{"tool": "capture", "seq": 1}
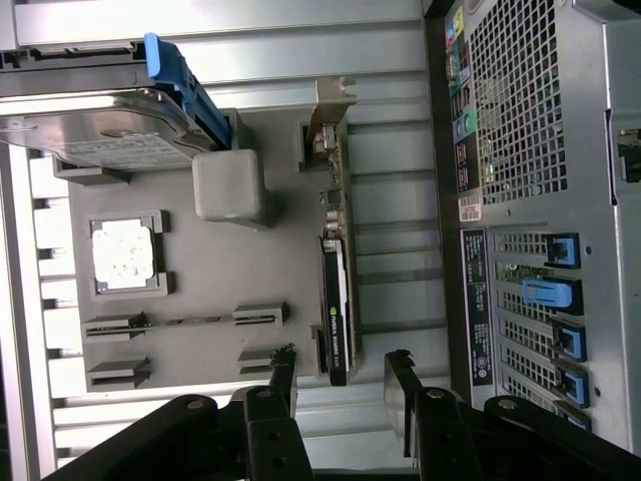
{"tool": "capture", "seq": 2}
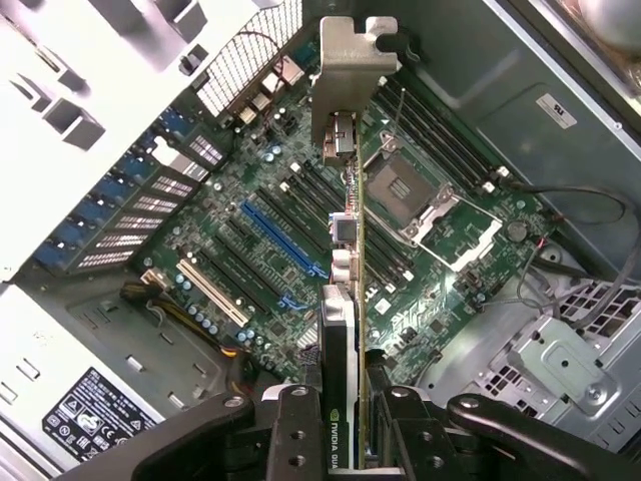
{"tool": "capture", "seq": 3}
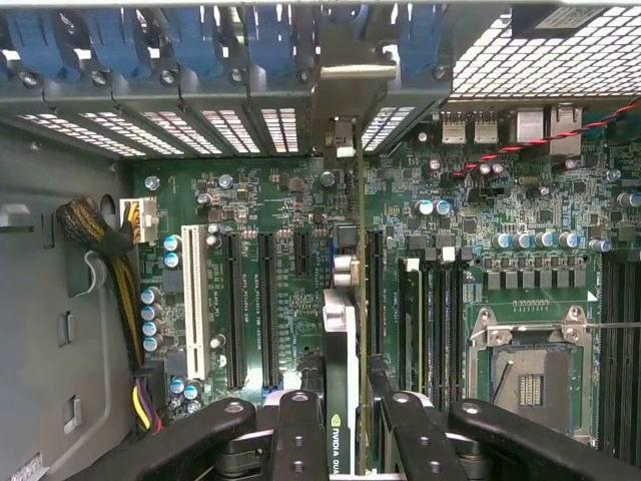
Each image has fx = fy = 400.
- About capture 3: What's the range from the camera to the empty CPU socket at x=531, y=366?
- 235 millimetres
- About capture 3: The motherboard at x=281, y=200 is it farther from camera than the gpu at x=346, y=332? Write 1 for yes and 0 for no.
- 1
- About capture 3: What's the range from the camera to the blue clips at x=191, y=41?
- 102 millimetres
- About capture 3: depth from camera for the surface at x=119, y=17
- 99 millimetres
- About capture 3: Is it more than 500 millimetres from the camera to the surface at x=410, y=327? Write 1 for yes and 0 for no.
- 0
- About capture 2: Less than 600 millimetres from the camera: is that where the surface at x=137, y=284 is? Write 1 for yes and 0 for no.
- 1
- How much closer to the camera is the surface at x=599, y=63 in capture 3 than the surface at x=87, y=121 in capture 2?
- 211 millimetres
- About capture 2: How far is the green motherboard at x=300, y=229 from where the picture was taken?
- 379 millimetres
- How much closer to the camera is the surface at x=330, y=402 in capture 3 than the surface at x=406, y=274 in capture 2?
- 247 millimetres
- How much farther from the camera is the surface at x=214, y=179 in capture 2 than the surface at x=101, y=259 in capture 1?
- 95 millimetres
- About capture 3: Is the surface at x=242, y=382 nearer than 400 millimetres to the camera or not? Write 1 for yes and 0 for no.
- 1
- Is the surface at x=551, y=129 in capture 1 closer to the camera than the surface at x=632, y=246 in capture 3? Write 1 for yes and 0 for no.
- 1
